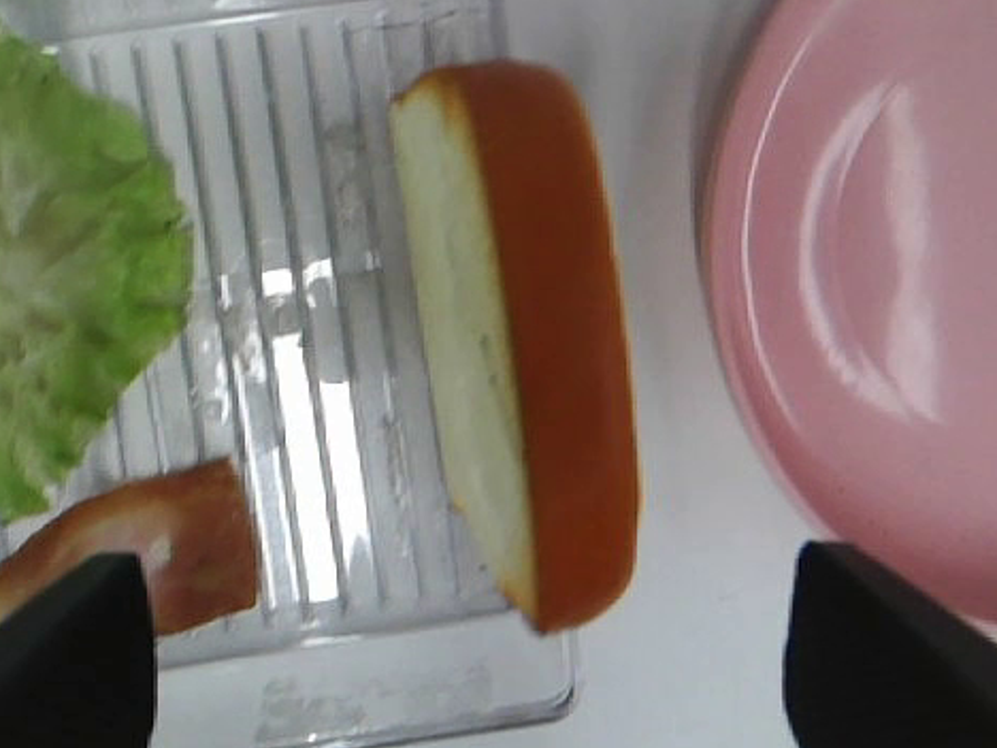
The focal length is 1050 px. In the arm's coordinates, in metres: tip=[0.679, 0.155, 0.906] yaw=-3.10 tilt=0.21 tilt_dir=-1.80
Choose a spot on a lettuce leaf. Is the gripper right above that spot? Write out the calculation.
Lettuce leaf: pixel (28, 273)
Spot straight below the gripper: (420, 360)
Gap right in the image ≈ -0.097 m
Gap up in the image ≈ 0.023 m
Image right, in the arm's axes = (cos(yaw), sin(yaw)) = (cos(-3.10), sin(-3.10)) = (-0.999, -0.042)
Image up, in the arm's axes = (-sin(yaw), cos(yaw)) = (0.042, -0.999)
Move = gap right * image right + gap up * image up = -0.097 * (-0.999, -0.042) + 0.023 * (0.042, -0.999) = (0.098, -0.019) m
Goal = tip + move = (0.679, 0.155) + (0.098, -0.019) = (0.777, 0.136) m
Length of the move = sqrt(0.098^2 + (-0.019)^2) = 0.100 m
Lined up (within 0.02 m)? 0.100 >= 0.02, so no
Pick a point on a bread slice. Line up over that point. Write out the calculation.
Bread slice: pixel (505, 205)
Spot straight below the gripper: (420, 360)
Gap right in the image ≈ 0.008 m
Gap up in the image ≈ 0.047 m
Image right, in the arm's axes = (cos(yaw), sin(yaw)) = (cos(-3.10), sin(-3.10)) = (-0.999, -0.042)
Image up, in the arm's axes = (-sin(yaw), cos(yaw)) = (0.042, -0.999)
Move = gap right * image right + gap up * image up = 0.008 * (-0.999, -0.042) + 0.047 * (0.042, -0.999) = (-0.006, -0.047) m
Goal = tip + move = (0.679, 0.155) + (-0.006, -0.047) = (0.673, 0.108) m
Length of the move = sqrt((-0.006)^2 + (-0.047)^2) = 0.047 m
Lined up already (within 0.02 m)? 0.047 >= 0.02, so no
